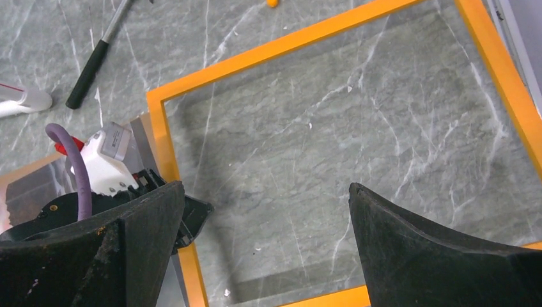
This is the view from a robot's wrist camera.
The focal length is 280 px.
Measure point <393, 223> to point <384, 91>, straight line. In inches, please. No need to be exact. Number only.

13

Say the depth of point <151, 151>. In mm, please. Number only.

432

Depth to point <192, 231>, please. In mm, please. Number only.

338

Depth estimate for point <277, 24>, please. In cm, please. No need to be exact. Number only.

41

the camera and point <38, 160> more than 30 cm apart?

yes

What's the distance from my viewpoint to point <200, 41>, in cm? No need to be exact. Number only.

44

